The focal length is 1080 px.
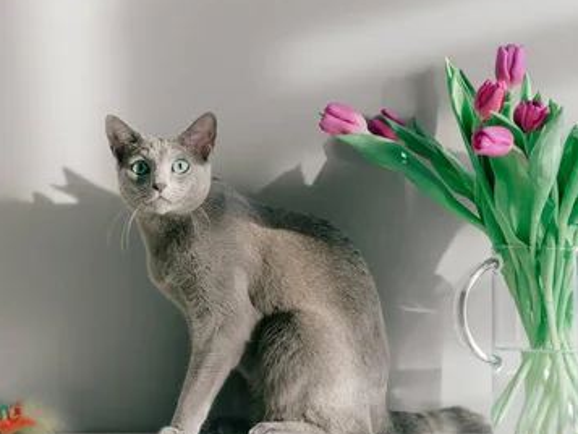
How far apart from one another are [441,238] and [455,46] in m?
0.30

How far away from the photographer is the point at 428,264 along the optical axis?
1.69 meters

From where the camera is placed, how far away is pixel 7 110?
1708 mm

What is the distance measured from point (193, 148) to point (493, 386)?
0.54m

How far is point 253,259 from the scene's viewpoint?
156 cm

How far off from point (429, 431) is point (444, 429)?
25 mm

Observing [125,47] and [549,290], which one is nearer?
[549,290]

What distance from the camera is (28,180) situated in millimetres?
1703

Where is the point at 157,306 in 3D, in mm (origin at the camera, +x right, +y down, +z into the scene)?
(-205, 140, 1692)

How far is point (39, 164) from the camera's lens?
1.70 metres

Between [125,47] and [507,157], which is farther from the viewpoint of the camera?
[125,47]

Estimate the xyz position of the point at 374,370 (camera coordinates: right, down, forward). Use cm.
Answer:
(12, 22, 156)

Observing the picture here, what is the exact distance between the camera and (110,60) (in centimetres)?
171

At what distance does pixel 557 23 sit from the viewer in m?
1.69

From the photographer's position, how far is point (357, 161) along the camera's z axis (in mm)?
1697

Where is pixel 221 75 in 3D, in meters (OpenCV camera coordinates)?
(-0.11, -0.22, 1.71)

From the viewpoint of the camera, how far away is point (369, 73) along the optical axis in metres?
1.70

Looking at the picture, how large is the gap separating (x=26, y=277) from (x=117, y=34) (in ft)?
1.35

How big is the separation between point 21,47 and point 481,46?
729 millimetres

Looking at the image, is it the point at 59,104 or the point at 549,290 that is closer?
the point at 549,290

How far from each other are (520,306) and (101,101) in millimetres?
722
